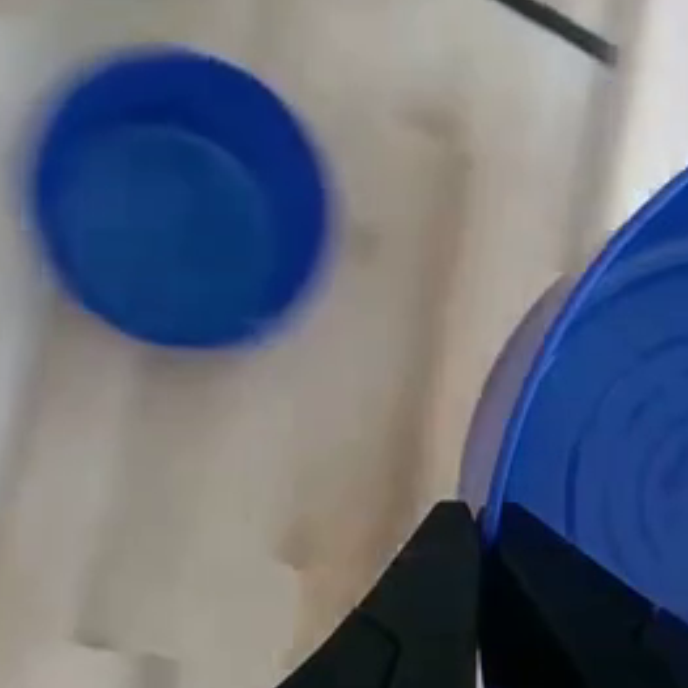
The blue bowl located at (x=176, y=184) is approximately twelve centimetres in width.
